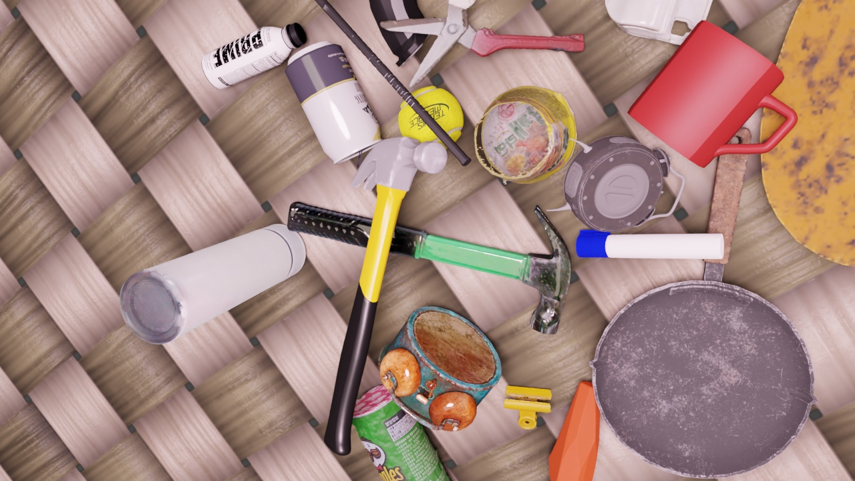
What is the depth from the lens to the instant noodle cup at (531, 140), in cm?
57.9
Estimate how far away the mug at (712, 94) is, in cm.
53.6
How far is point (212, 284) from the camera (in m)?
0.587
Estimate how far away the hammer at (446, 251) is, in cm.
67.0
